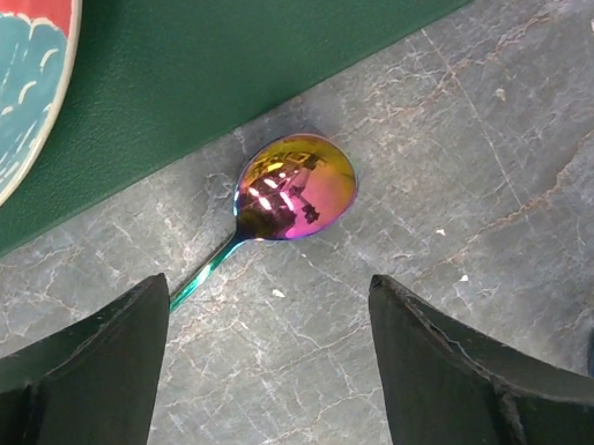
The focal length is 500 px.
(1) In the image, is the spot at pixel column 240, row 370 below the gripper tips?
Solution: Yes
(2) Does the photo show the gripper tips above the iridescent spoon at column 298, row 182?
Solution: No
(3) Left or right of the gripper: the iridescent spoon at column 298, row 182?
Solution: Right
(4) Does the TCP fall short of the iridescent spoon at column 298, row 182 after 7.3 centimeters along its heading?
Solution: No
